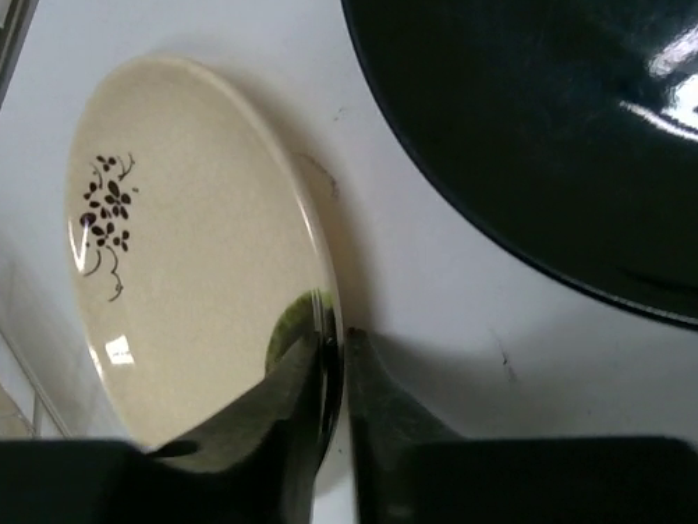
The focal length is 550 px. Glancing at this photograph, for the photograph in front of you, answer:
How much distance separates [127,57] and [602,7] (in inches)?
6.73

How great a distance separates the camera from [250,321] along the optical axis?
172 mm

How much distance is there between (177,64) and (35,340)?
0.853ft

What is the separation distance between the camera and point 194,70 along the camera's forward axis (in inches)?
6.17

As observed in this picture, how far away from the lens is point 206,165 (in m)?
0.17

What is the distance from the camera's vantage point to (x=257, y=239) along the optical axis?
0.532 feet

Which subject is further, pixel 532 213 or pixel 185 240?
pixel 185 240

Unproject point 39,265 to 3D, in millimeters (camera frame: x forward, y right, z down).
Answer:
(312, -176, 2)

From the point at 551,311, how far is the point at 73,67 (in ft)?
0.74

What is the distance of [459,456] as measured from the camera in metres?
0.03

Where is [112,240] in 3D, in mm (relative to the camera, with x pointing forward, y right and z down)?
(217, -93, -8)

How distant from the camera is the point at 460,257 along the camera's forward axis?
4.89 inches

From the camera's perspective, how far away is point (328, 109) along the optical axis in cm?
14.2

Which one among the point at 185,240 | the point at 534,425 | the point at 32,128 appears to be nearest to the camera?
the point at 534,425

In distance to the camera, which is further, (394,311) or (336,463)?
(336,463)

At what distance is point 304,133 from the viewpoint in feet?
0.49

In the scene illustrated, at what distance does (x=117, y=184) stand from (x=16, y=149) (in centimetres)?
14.3

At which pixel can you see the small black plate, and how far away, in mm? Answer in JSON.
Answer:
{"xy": [605, 101], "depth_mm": 95}
